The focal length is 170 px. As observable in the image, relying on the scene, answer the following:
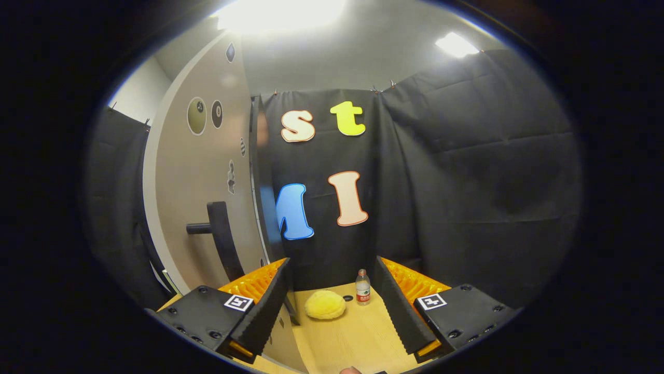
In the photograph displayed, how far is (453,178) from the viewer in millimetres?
638

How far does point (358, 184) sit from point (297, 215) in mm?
358

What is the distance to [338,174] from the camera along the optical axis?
2.831ft

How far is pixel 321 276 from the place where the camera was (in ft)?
2.65

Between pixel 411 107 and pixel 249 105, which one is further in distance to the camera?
pixel 411 107

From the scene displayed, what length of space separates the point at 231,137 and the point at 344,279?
905mm

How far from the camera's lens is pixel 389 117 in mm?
895

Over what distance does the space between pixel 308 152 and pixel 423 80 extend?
831 millimetres

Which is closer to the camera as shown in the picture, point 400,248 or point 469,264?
point 469,264

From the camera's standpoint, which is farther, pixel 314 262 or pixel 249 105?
pixel 314 262

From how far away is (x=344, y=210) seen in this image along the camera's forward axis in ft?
2.79

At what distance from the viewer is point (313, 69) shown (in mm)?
933

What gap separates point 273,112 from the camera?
82.8cm

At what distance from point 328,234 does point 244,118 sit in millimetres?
693

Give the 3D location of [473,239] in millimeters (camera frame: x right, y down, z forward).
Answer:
(601, 230, 536)

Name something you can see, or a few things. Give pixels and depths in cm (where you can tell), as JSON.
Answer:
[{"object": "small clear water bottle", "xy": [362, 286]}, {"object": "light wooden table", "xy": [358, 338]}, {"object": "fluffy yellow shoe", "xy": [324, 305], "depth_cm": 51.2}]

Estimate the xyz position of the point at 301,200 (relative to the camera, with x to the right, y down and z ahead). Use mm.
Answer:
(-169, 36, 816)

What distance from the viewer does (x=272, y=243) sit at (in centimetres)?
43.7
